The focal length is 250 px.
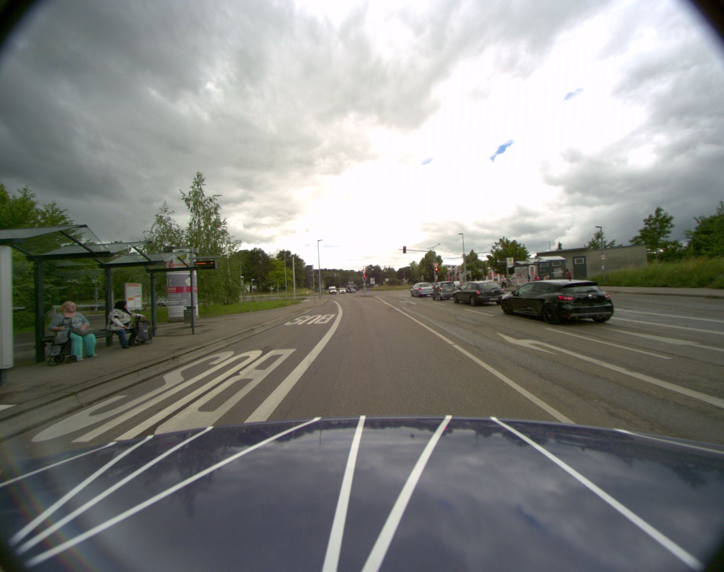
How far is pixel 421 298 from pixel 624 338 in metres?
20.1

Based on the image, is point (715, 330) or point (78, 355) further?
point (715, 330)

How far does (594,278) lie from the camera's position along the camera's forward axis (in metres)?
22.2

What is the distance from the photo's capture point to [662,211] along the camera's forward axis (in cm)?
2070

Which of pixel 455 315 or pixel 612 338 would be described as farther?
pixel 455 315

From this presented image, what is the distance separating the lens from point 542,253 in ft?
91.7

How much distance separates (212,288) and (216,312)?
251 centimetres

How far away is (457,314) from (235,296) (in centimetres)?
2202

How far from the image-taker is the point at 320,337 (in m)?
8.87

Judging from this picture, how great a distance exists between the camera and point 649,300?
40.7 ft

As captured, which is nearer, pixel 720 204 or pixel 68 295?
pixel 720 204

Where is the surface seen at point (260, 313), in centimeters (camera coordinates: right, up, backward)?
(-724, -176, -1792)

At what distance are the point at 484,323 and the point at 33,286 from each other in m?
12.6

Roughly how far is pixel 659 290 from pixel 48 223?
4086 cm

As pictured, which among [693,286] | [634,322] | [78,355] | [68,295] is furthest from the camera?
[68,295]

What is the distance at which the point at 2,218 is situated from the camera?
1831 centimetres

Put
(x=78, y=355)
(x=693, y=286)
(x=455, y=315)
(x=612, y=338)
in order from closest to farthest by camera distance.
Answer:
(x=78, y=355) → (x=612, y=338) → (x=455, y=315) → (x=693, y=286)

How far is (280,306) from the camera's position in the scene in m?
24.1

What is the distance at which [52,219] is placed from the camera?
1953 cm

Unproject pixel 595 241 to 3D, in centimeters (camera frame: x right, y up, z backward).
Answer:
(3683, 745, -4025)

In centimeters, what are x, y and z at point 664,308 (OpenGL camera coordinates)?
(1219, -79, -1028)

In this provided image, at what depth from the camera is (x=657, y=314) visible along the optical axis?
928 centimetres

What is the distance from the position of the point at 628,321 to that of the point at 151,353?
14.6 metres
